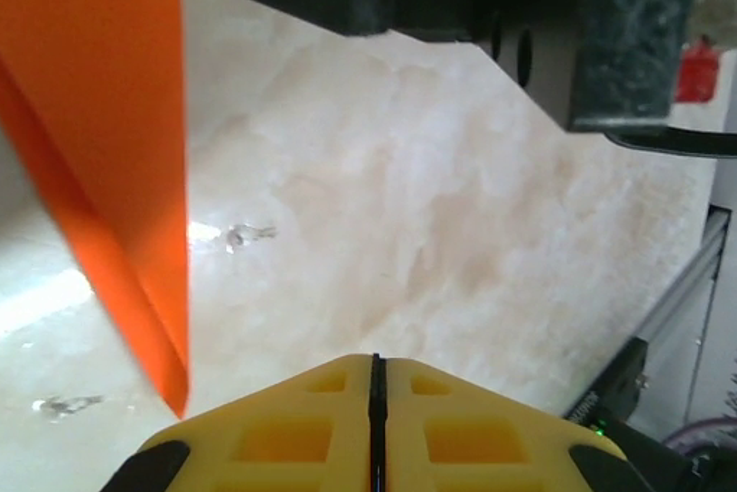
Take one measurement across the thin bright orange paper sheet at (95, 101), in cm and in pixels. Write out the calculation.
Real size ≈ 3.6 cm
Opposite edges: (15, 148), (181, 53)
Size in pixels = √((181 - 15)² + (148 - 53)²) = 191 px
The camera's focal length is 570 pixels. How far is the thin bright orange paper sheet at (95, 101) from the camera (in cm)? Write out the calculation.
Distance from the camera = focal length · real size / size in pixels = 570 · 3.6 / 191 = 10.7 cm
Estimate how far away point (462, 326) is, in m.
0.232
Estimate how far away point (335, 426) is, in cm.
6.9
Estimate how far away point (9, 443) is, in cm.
11.3
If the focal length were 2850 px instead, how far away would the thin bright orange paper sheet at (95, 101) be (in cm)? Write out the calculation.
Distance from the camera = focal length · real size / size in pixels = 2850 · 3.6 / 191 = 53.7 cm
